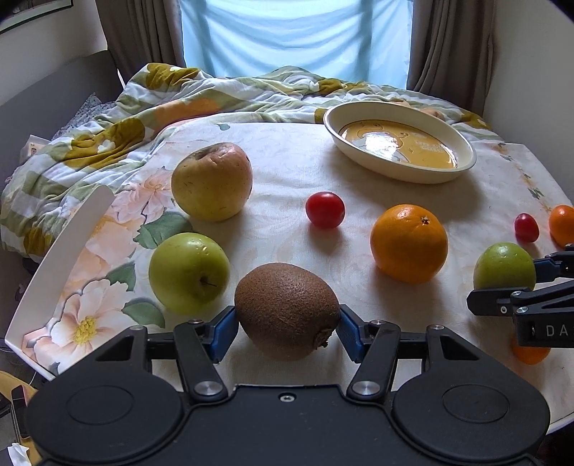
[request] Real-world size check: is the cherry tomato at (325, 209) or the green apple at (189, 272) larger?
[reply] The green apple
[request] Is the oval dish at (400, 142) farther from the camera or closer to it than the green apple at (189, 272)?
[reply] Farther
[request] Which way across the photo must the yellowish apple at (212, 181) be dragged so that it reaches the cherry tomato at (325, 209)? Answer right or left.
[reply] Right
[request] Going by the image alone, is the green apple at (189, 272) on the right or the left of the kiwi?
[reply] Left
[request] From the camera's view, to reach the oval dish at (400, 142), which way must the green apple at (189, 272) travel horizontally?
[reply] Right
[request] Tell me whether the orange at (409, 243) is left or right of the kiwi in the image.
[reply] Right
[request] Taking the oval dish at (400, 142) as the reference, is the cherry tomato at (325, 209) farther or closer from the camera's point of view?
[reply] Closer
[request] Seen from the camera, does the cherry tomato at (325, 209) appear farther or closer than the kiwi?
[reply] Farther
